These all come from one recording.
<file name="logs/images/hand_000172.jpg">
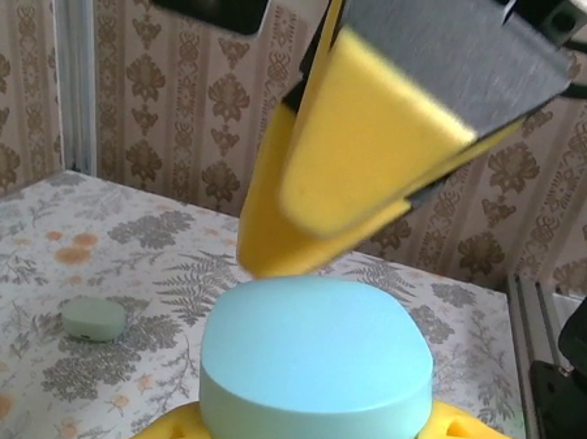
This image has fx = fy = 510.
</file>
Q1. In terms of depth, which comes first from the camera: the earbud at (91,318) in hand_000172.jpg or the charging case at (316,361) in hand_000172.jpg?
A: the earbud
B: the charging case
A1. B

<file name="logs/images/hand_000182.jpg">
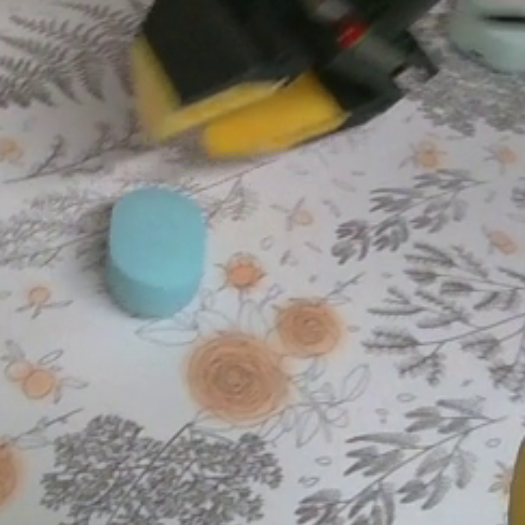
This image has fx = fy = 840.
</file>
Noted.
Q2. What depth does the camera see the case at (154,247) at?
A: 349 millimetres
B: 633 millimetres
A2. A

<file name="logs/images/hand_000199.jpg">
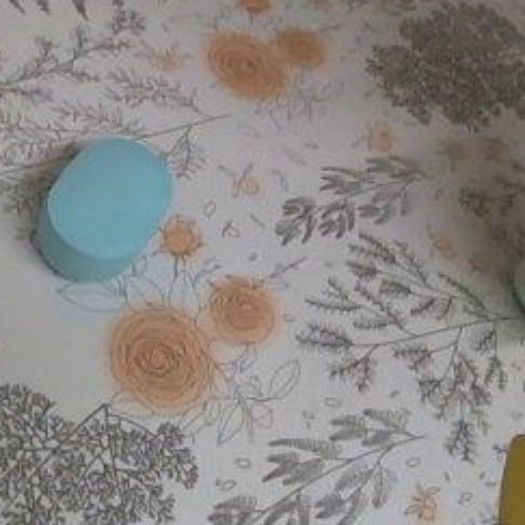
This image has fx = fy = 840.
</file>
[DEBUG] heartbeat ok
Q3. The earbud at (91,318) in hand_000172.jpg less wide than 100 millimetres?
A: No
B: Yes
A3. B

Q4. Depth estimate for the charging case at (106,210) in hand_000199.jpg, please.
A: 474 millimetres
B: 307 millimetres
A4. B

